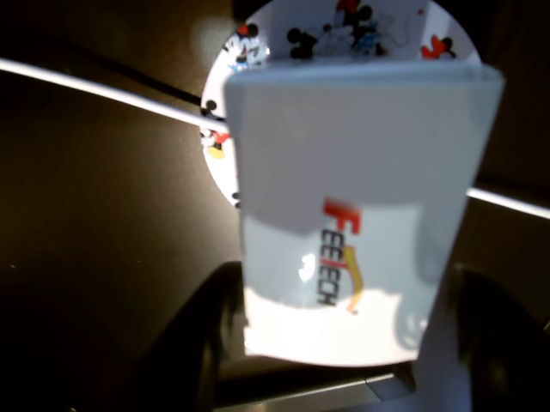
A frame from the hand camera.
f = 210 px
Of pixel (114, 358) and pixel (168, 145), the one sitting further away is pixel (114, 358).
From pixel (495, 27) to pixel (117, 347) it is 32.1 cm.
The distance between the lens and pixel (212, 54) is 9.6 cm.
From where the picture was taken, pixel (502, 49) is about 10.8 cm away.
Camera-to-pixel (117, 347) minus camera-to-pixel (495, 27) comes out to 6.5 cm.
